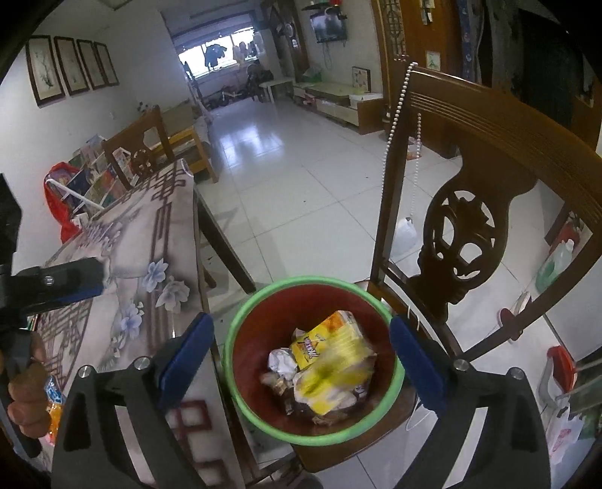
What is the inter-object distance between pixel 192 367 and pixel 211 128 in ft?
14.128

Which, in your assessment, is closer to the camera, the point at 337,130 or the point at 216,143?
the point at 337,130

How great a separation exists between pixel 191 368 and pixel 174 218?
1.351 ft

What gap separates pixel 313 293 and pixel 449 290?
264 mm

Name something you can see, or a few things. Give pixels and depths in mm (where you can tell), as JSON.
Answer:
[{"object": "worktop", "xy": [151, 241], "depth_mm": 386}, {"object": "crumpled white paper ball", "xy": [282, 363], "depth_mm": 391}, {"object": "yellow wrapper", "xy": [327, 384], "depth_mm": 292}, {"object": "bin", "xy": [314, 361]}, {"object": "small orange-and-blue packet", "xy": [55, 403]}, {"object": "yellow carton", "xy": [331, 346], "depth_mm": 327}]

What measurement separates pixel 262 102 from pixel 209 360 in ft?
16.631

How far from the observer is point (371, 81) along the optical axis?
1.961 m

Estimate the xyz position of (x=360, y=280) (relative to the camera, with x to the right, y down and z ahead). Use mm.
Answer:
(290, 131, 1103)

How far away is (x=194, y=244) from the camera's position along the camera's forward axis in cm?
39.3

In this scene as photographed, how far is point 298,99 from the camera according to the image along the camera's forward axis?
10.096ft

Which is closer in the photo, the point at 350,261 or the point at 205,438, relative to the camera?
the point at 205,438

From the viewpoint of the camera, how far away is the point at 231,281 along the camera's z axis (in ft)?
4.018

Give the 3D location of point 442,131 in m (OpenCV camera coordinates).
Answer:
(1.222, -1.056, 1.529)

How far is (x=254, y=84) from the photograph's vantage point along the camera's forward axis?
3.869 meters

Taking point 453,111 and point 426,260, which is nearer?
point 453,111

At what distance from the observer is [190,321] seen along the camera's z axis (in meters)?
0.271

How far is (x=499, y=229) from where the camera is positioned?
0.788ft

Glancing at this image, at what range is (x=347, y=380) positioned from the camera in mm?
294
